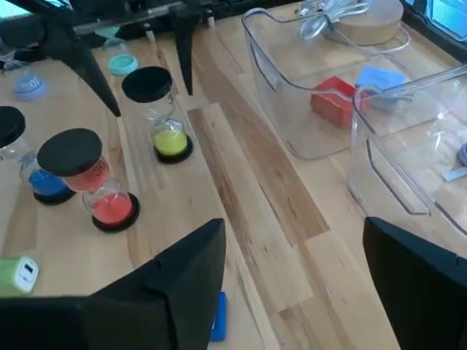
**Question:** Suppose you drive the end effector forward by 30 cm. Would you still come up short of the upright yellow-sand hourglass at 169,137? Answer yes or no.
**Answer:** No.

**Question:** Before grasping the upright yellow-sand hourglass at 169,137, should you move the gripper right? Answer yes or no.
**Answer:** No.

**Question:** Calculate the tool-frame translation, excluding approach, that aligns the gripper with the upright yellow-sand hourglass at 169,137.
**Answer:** Left 12.2 cm, down 2.8 cm.

